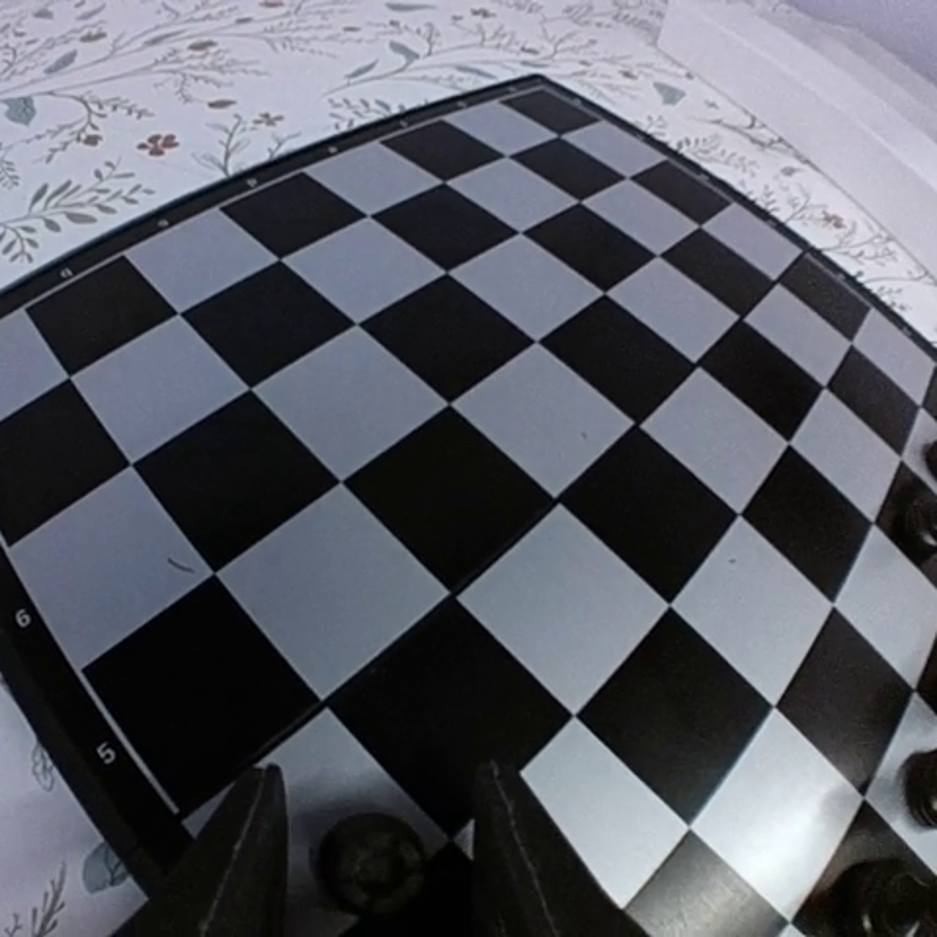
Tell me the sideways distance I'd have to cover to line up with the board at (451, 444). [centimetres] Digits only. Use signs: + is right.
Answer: 1.5
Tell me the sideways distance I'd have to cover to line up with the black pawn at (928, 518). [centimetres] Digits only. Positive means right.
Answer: 14.2
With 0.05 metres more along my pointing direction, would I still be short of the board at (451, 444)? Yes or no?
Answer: Yes.
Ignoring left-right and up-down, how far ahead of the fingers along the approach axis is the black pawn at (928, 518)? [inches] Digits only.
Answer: 2.0
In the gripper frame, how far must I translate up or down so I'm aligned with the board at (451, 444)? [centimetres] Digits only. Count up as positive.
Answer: 2.9
